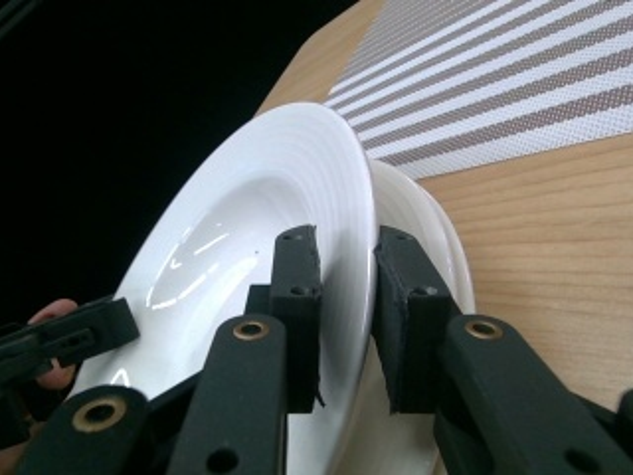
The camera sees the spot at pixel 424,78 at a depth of 0.283 metres.
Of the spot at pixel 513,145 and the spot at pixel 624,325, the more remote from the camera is the spot at pixel 513,145.
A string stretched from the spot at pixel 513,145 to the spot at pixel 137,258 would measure 0.203 metres.
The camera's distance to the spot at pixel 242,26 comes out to 1.266 metres.
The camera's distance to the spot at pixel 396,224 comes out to 0.132 metres.
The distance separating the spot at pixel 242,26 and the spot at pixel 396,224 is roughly 1.317 metres.
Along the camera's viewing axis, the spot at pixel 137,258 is 0.244 metres out.
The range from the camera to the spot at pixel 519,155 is 0.180 metres.
